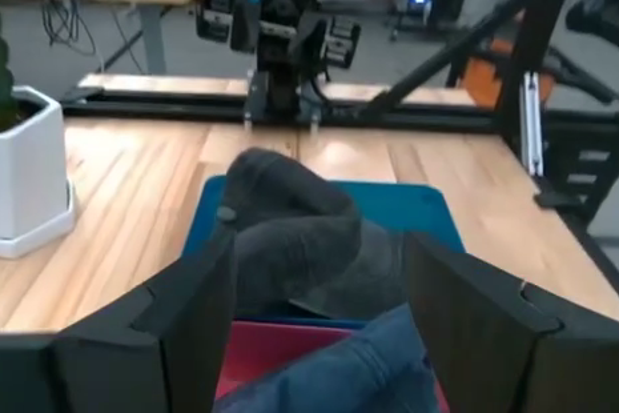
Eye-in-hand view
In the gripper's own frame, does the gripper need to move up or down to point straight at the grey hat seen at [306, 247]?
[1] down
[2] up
[1] down
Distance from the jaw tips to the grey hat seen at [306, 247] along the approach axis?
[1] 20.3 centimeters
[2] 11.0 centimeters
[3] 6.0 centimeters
[1] 20.3 centimeters
